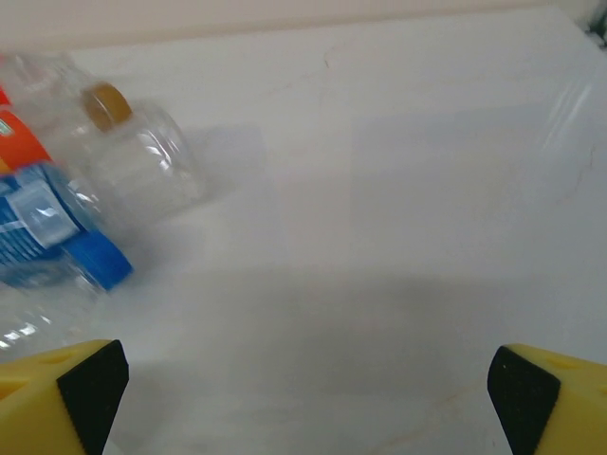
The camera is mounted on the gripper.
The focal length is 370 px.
Along the approach direction, how far is the bottle at x=32, y=78 past the fingertips?
[A] 23.4 centimetres
[B] 36.1 centimetres
[C] 9.8 centimetres
[D] 15.2 centimetres
A
How far left or right should I steer the arm to line up with the orange label at x=22, y=149?
[A] left: 17.9 centimetres
[B] right: 17.9 centimetres
A
Report the horizontal and vertical correction that brings the gripper in line with the bottle at x=32, y=78.
[A] left: 21.1 centimetres; down: 4.7 centimetres
[B] right: 21.1 centimetres; up: 4.7 centimetres
[C] left: 21.1 centimetres; up: 4.7 centimetres
[D] right: 21.1 centimetres; down: 4.7 centimetres
C
Tell me the distance from the viewpoint to the orange label at x=22, y=149.
[A] 23.2 centimetres
[B] 10.7 centimetres
A
